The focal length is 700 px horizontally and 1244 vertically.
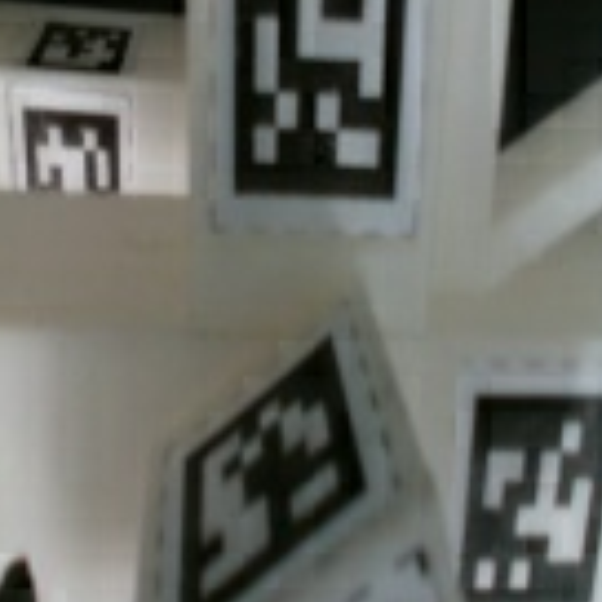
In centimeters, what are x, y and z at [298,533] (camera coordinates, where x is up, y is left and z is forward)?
(-1.3, 0.0, 7.1)

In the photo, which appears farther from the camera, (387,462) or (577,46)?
(577,46)

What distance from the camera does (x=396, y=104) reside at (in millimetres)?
87

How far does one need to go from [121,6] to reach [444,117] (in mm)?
110

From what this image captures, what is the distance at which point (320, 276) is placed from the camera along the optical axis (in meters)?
0.091

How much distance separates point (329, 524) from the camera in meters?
0.069

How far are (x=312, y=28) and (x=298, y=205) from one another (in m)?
0.013

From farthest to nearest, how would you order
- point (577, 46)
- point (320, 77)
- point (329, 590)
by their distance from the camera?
point (577, 46), point (320, 77), point (329, 590)

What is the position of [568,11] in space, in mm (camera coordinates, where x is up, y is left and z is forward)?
(43, -70, 184)

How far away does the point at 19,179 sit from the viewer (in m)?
0.154

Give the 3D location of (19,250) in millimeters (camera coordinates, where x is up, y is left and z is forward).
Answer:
(4, 40, 98)

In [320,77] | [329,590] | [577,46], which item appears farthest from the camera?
[577,46]

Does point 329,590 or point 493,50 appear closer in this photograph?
point 329,590

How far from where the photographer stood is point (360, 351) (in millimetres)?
83

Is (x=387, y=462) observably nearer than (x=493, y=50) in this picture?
Yes

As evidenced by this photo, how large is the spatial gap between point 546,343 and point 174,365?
5.0 cm

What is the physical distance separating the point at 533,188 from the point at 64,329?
0.065 m

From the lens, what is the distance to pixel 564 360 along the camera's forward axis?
0.096 m

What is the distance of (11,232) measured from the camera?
0.330 ft

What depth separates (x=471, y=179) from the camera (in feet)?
0.310

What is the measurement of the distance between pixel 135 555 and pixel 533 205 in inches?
2.44

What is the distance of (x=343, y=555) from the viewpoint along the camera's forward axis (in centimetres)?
6.6
